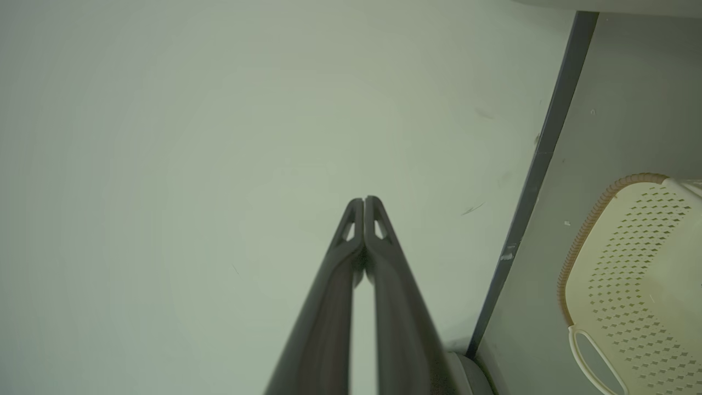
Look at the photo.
What is the distance between the camera and the point at (656, 152)? Give it in centimetres. Tell me briefly.
=> Looks like 38.9 cm.
What is the distance between the camera and the point at (560, 119)? Give it in centimetres. Tell me briefly.
=> Looks like 56.5 cm.
What is the distance between the camera and the point at (506, 33)? Give it in centimetres. Tell me briefly.
=> Looks like 47.1 cm.
What is the distance between the camera and the point at (582, 174)? Give it in centimetres. Tell me briefly.
=> Looks like 53.2 cm.
What is the distance between the camera and the point at (98, 120)? Give it in centimetres. Tell me briefly.
=> Looks like 44.9 cm.
What is the distance between the camera and the point at (97, 91)? Give it in centimetres. Tell me briefly.
=> Looks like 42.7 cm.
